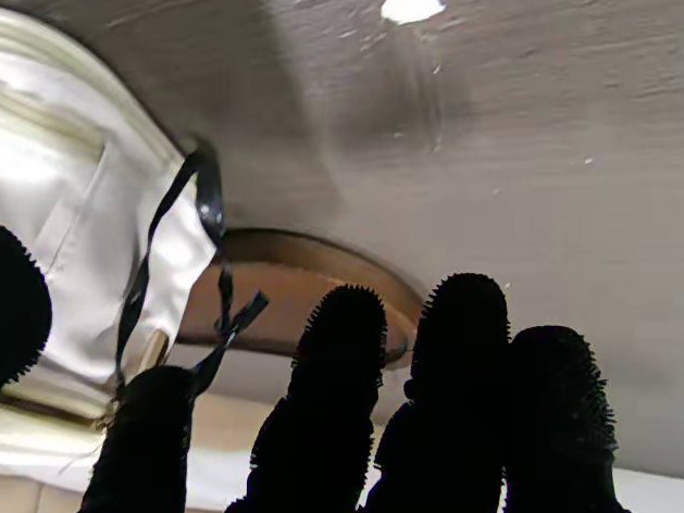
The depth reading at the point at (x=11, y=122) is 15.8 centimeters.
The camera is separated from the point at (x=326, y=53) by 14.4 centimeters.
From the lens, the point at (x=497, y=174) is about 17.3 centimeters away.
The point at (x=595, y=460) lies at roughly 8.8 centimeters from the camera.
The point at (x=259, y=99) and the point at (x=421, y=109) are 4.4 centimeters apart.
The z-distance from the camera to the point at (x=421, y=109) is 15.5 centimeters.
